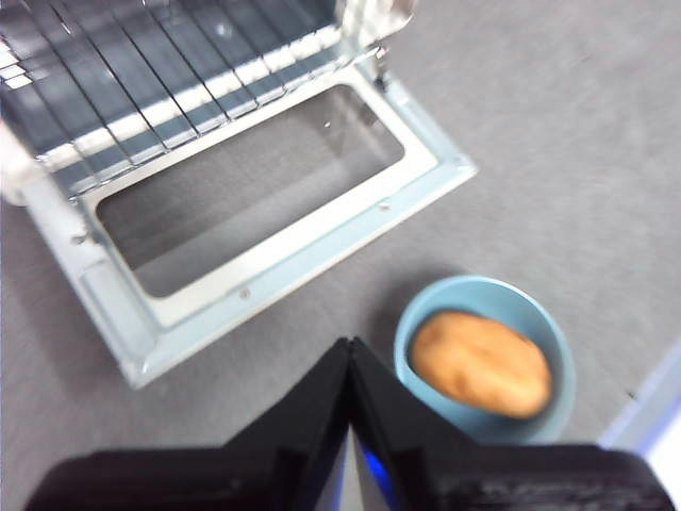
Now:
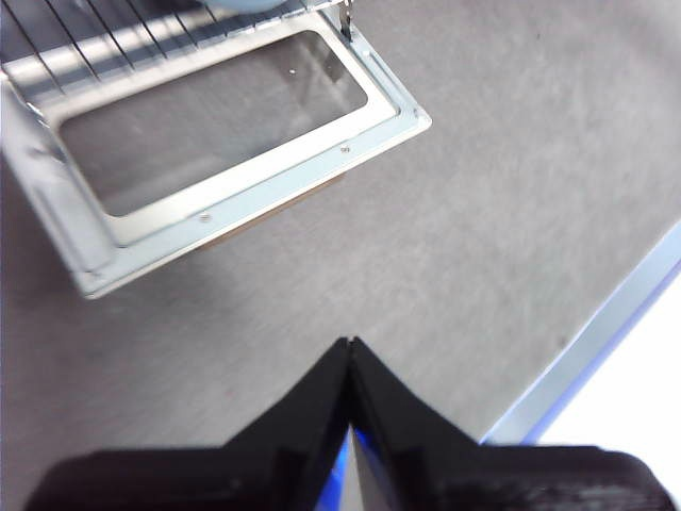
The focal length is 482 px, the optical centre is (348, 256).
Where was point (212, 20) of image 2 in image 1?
[240, 85]
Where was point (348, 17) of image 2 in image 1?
[381, 69]
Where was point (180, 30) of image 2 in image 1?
[209, 99]
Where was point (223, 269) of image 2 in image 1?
[267, 339]
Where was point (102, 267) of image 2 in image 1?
[147, 353]
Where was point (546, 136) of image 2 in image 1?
[602, 168]
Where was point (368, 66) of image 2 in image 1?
[405, 115]
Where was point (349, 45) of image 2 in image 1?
[384, 95]
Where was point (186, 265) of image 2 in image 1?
[229, 337]
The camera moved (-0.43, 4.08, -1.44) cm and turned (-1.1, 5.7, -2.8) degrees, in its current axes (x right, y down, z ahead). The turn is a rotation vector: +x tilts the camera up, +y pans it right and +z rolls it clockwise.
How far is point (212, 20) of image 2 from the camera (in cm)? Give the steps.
In image 1: (240, 85)
Lens distortion: small
Without the rotation = (240, 85) rotated by (1.1, -5.7, 2.8) degrees = (196, 63)
Disparity in y = 63 - 20 = 43 px
Pixels from centre = 63 - 256 = -193 px
Depth = (focal length · move down - pixels from centre · move ahead) / disparity = (482 · 4.08 - (-193) · (-1.44)) / 43 = (1966.56 - 277.92) / 43 = 1688.64 / 43 = 39.3 cm
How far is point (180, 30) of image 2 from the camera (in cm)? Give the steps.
In image 1: (209, 99)
Lens distortion: small
Without the rotation = (209, 99) rotated by (1.1, -5.7, 2.8) degrees = (163, 75)
Disparity in y = 75 - 30 = 45 px
Pixels from centre = 75 - 256 = -181 px
Depth = (focal length · move down - pixels from centre · move ahead) / disparity = (482 · 4.08 - (-181) · (-1.44)) / 45 = (1966.56 - 260.64) / 45 = 1705.92 / 45 = 37.9 cm
